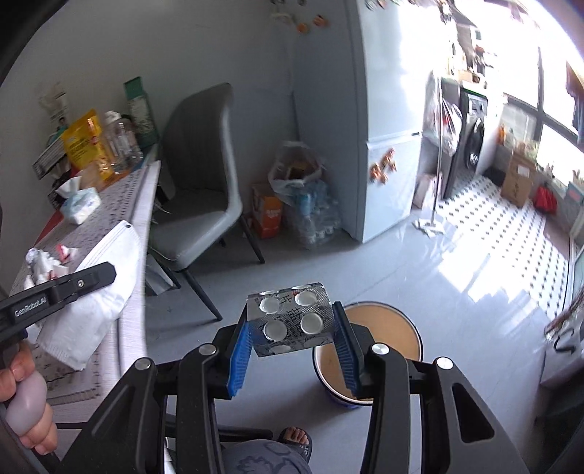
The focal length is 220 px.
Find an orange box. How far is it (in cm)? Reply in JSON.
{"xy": [268, 215], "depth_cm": 122.0}
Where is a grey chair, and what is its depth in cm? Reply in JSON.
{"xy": [197, 182], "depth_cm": 95.8}
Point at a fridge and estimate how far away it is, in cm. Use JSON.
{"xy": [391, 128], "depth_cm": 79.8}
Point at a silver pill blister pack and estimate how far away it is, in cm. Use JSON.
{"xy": [292, 321], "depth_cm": 9.8}
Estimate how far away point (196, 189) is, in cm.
98.3
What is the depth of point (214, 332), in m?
0.930
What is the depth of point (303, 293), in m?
0.106
